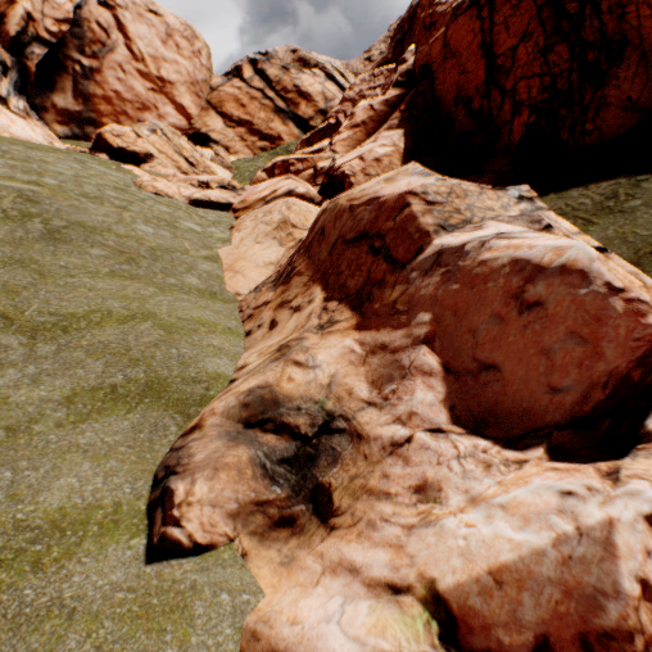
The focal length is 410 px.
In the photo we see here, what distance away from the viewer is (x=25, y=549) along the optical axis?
6.50 m

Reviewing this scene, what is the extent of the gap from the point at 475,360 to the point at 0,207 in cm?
1698

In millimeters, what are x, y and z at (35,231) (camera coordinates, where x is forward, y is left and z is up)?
(14750, 10045, 3286)

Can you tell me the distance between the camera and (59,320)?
1115 centimetres

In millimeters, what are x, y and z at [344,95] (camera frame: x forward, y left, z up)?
(46633, -2270, 26262)

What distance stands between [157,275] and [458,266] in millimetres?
10996

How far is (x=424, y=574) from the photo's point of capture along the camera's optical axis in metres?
5.77

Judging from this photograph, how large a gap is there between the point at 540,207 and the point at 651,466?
6.77m

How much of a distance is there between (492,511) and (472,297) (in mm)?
4014

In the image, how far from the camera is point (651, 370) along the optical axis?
6.58m

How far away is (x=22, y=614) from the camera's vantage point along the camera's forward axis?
5.80 metres

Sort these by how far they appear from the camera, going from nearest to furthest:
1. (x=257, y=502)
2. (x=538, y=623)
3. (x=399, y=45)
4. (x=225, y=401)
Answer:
(x=538, y=623) → (x=257, y=502) → (x=225, y=401) → (x=399, y=45)

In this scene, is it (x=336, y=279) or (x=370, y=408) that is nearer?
(x=370, y=408)

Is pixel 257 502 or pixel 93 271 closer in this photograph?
pixel 257 502

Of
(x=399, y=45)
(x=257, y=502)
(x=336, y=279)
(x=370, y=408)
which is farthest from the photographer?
(x=399, y=45)

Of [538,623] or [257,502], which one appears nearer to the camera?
[538,623]

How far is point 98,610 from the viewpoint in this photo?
5928mm

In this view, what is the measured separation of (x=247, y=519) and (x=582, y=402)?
6.16 meters

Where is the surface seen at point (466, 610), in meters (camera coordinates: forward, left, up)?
(5.30, -1.85, -3.71)

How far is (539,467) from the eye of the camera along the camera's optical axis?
6.11 m

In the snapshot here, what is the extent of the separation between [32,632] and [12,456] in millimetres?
3344

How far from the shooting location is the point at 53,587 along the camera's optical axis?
20.1ft

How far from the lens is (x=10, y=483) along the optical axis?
742 centimetres
